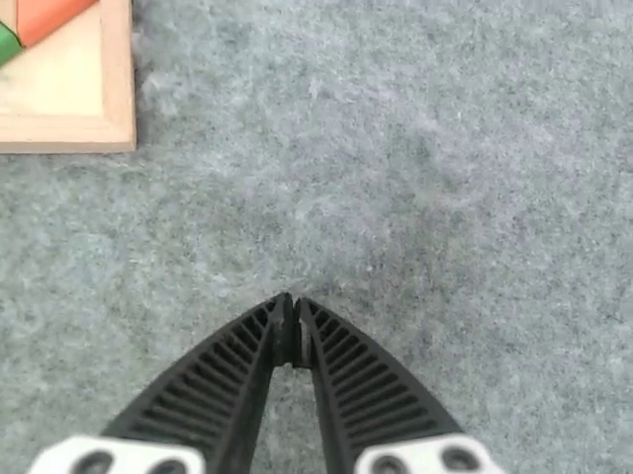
Given the point at [272, 326] and the tray at pixel [117, 89], the farther one from the lens is the tray at pixel [117, 89].
The distance between the lens and the point at [297, 184] is 16.3 centimeters.
Measured point to point, the point at [272, 326] and the tray at pixel [117, 89] are 9.4 centimeters apart.
